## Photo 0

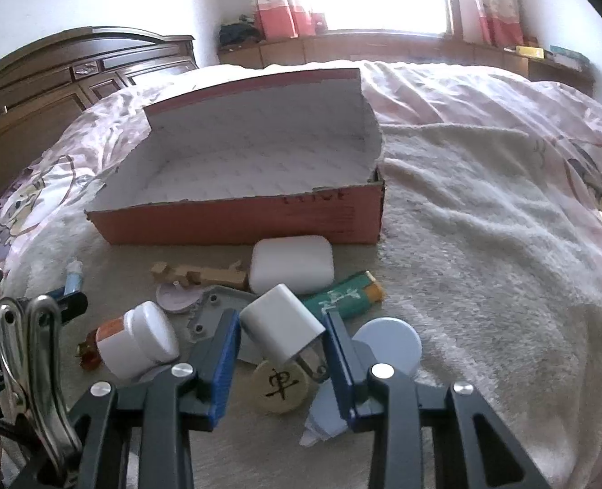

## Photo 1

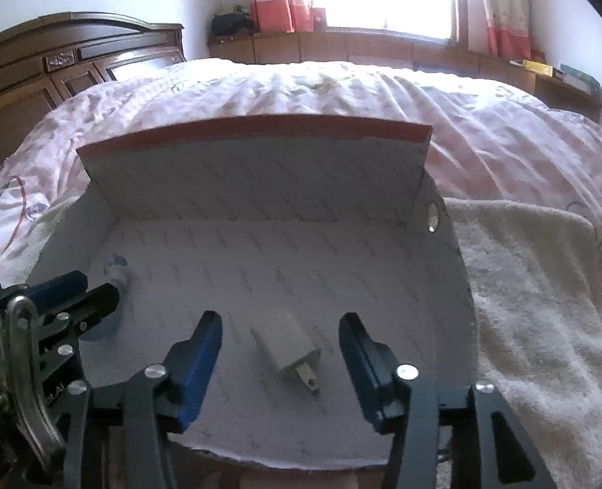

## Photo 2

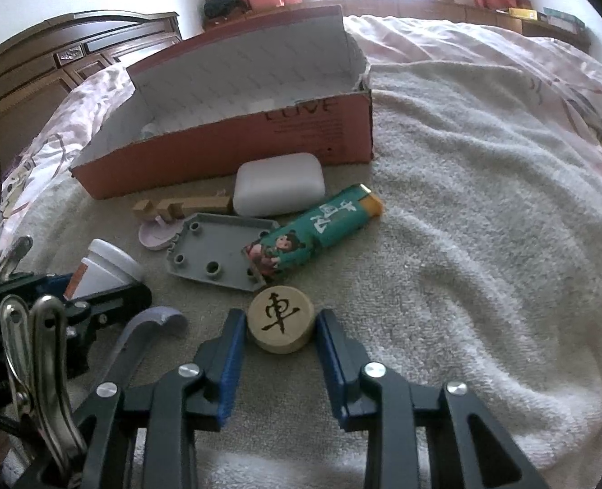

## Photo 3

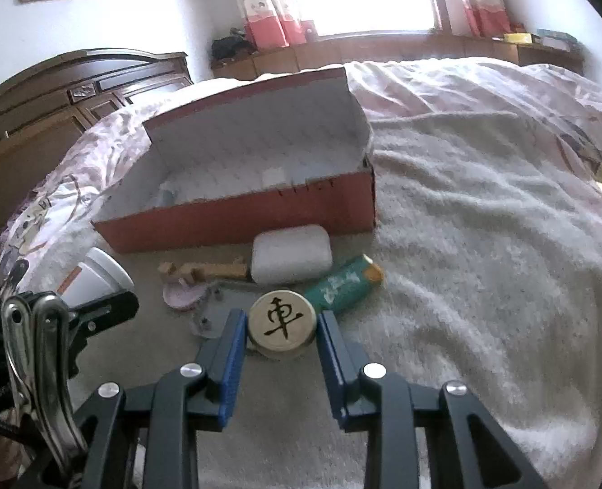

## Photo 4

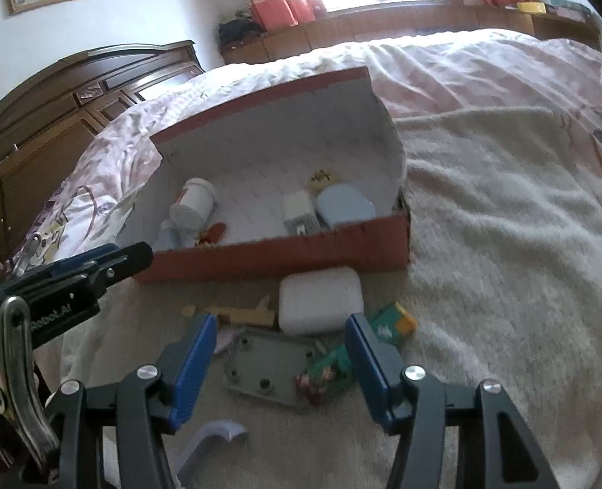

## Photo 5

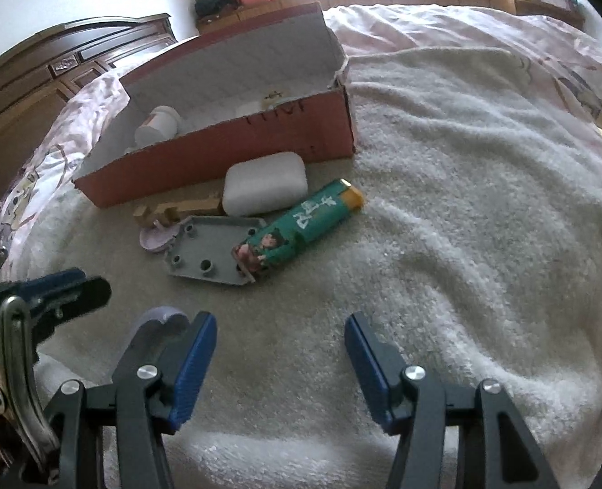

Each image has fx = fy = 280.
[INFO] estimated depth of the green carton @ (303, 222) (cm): 14.9
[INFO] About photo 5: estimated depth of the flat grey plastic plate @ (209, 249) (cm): 16.5
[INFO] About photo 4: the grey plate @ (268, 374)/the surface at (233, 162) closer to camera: grey plate @ (268, 374)
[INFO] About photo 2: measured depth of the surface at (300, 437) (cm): 9.4
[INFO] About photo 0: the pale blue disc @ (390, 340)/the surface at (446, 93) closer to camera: pale blue disc @ (390, 340)
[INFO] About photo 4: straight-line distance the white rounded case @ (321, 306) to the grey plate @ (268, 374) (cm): 5.6
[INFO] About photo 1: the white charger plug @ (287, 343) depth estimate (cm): 12.7
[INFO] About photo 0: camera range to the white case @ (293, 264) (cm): 17.6
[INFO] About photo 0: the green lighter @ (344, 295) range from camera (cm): 16.2
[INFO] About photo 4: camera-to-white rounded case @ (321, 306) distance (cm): 16.8
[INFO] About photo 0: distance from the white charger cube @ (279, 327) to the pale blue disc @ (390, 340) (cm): 6.8
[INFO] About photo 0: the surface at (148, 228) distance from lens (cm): 21.6
